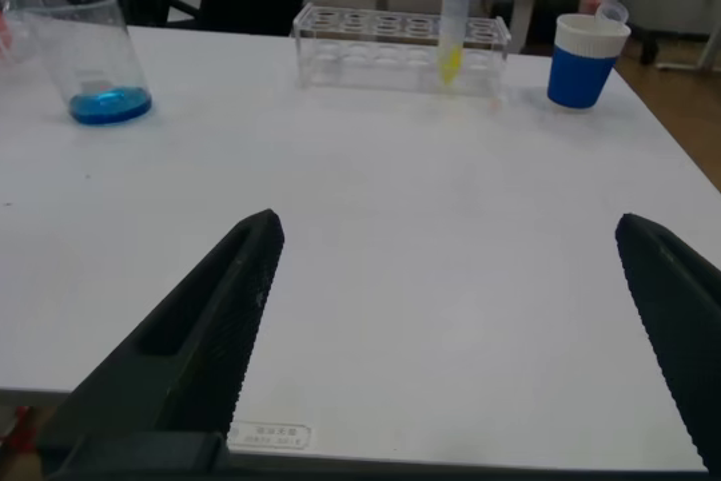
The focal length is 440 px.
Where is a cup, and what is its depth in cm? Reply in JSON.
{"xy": [590, 38], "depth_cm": 45.3}
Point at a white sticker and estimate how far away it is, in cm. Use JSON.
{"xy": [250, 434], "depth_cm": 21.8}
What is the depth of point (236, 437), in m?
0.216
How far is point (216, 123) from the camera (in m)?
0.440
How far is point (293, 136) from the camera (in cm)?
43.0
